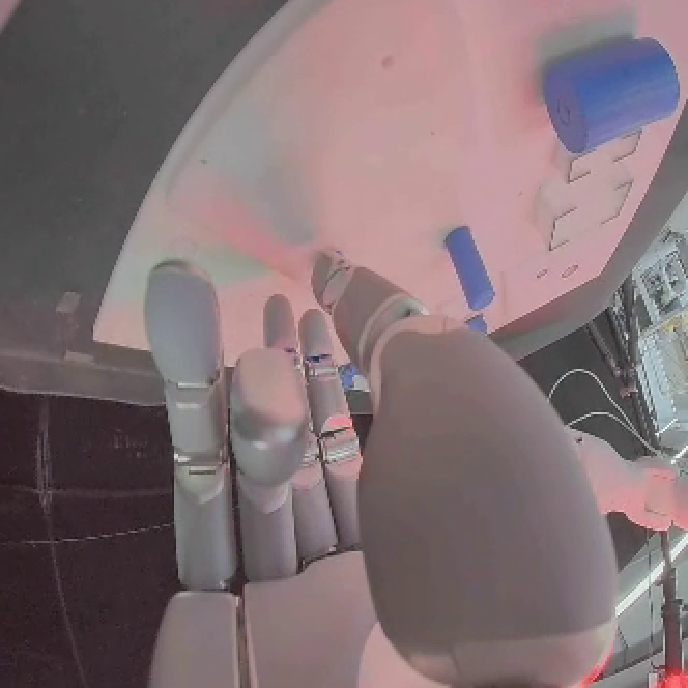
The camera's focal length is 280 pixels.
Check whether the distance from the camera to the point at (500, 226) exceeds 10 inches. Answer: no
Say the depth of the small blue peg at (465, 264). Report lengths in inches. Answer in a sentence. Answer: That's 5.7 inches.
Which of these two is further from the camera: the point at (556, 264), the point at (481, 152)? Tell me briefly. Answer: Looks like the point at (556, 264).
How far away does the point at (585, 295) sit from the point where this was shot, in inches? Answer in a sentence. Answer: I'd estimate 14.3 inches.
